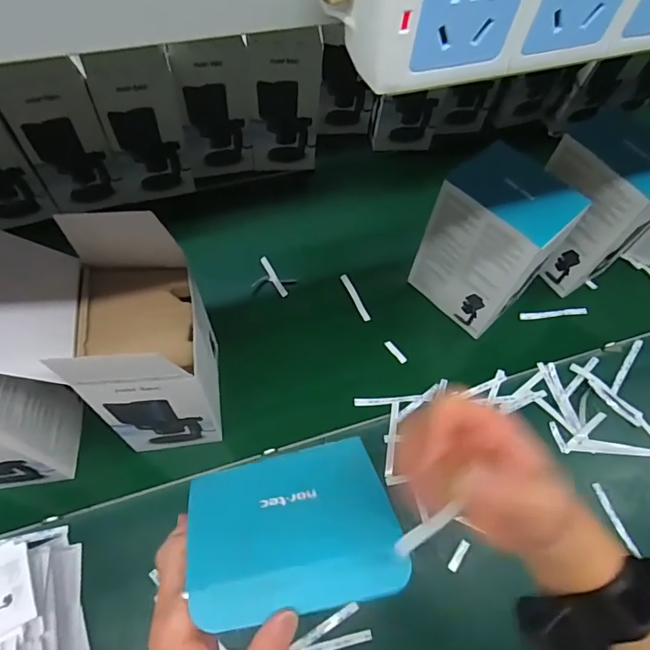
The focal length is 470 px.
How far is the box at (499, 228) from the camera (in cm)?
68.5
